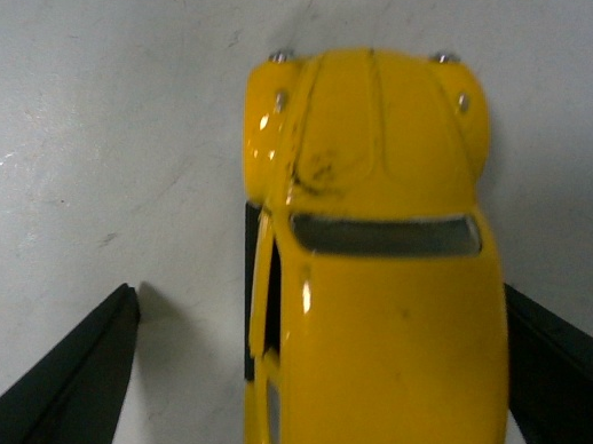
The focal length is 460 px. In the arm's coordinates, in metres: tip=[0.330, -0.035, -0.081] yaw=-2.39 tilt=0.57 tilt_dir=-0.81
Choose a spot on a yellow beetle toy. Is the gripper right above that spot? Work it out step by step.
Yellow beetle toy: at (377, 254)
Going straight down, the gripper lands at: (281, 291)
Offset right in the image ≈ 0.012 m
Offset up in the image ≈ 0.010 m
Image right, in the arm's axes = (cos(yaw), sin(yaw)) = (cos(-2.39), sin(-2.39)) = (-0.731, -0.683)
Image up, in the arm's axes = (-sin(yaw), cos(yaw)) = (0.683, -0.731)
Move = offset right × image right + offset up × image up = 0.012 × (-0.731, -0.683) + 0.010 × (0.683, -0.731) = (-0.002, -0.016) m
New position = tip + move = (0.330, -0.035) + (-0.002, -0.016) = (0.328, -0.051) m
Length of the move = √((-0.002)² + (-0.016)²) = 0.016 m
Lined up (within 0.02 m)? 0.016 < 0.02, so yes
